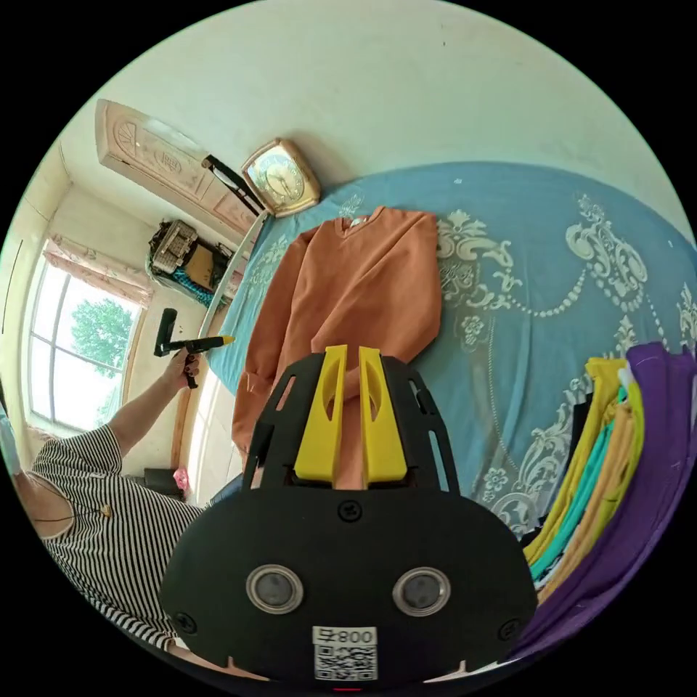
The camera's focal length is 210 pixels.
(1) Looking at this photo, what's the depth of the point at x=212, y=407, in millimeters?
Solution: around 2008mm
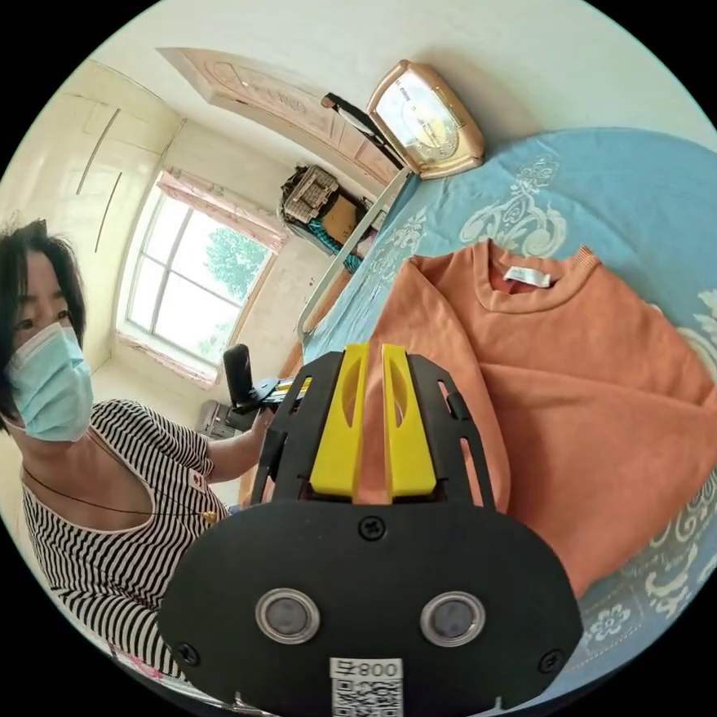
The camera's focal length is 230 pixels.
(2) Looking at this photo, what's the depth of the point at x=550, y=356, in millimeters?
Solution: around 208mm
